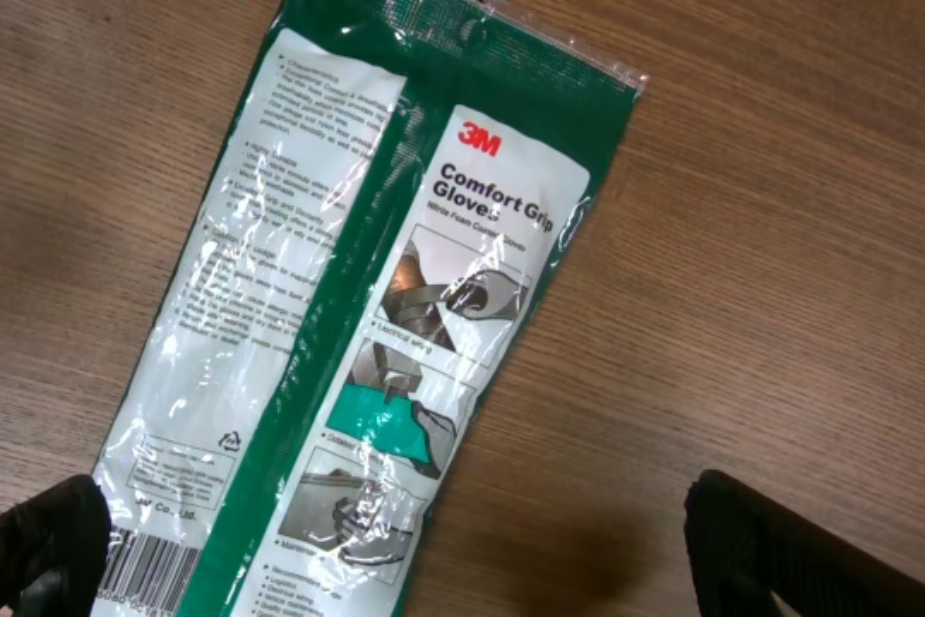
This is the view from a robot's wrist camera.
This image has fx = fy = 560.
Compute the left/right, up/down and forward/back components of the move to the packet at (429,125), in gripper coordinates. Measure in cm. In the gripper's frame, the offset from the fingertips to the packet at (429,125) is 1.1 cm to the right, 4.2 cm up and 14.5 cm forward.
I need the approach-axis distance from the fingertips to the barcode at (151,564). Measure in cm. 7.7 cm in the pointing direction.
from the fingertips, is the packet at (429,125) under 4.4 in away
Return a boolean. False
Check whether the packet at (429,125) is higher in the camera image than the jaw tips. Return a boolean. True.
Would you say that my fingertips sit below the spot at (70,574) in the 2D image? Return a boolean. False.
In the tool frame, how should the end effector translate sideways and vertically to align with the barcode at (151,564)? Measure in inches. It's 3.8 in to the left and 4.4 in down.
